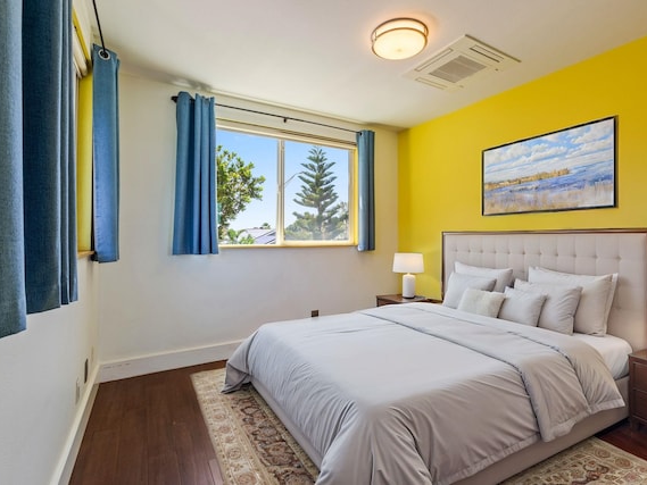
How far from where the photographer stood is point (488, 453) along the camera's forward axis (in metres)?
1.50

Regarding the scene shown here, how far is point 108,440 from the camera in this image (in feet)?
7.07

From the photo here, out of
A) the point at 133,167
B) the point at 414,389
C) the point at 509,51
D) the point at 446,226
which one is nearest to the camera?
the point at 414,389

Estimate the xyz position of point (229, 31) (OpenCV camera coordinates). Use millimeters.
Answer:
(-664, -1501, 2477)

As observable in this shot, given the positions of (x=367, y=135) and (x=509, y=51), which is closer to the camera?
(x=509, y=51)

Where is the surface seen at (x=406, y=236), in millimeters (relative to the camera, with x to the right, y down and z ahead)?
(1131, -79, 4610)

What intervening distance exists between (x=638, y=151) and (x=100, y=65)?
3902 millimetres

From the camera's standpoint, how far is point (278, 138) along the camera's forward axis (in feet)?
12.9

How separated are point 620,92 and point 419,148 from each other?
7.03ft

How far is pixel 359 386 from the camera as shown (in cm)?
157

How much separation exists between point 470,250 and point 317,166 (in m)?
2.03

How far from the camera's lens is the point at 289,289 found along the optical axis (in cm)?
396

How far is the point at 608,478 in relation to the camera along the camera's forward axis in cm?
167

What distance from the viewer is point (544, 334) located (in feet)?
7.04

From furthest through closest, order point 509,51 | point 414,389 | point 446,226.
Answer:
point 446,226 > point 509,51 > point 414,389

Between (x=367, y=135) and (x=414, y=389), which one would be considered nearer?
(x=414, y=389)

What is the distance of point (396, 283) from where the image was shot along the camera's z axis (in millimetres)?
4702

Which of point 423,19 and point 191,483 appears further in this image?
point 423,19

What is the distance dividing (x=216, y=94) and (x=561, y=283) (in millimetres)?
3591

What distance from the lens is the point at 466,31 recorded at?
237 centimetres

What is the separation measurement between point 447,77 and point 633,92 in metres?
1.37

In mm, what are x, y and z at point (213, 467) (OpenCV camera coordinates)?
(-588, 1208, 1882)

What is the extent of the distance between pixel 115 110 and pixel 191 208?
1030mm
